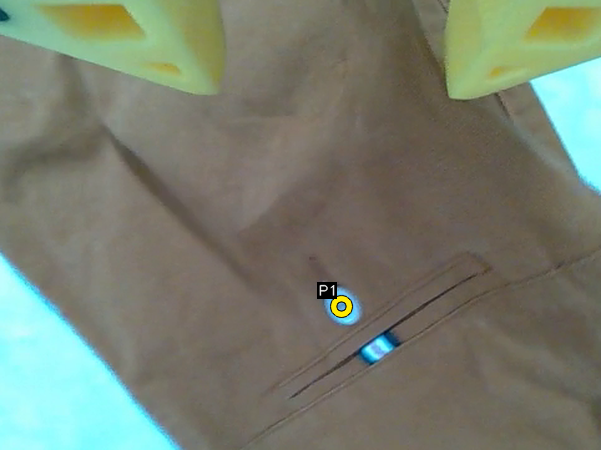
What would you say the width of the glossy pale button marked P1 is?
1.6 cm
